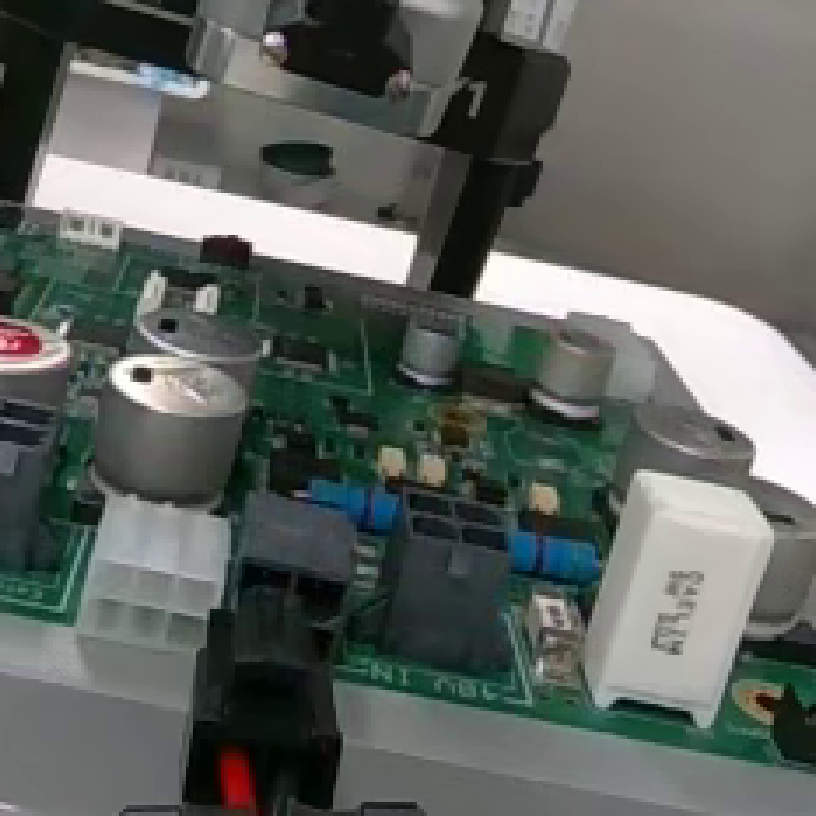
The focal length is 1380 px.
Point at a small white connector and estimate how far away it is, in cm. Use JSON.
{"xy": [145, 572], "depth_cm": 14.5}
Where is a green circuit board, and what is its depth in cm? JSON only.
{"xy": [327, 379], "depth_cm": 22.3}
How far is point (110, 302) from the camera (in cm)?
23.9
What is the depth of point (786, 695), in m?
0.155
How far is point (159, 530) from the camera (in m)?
0.153
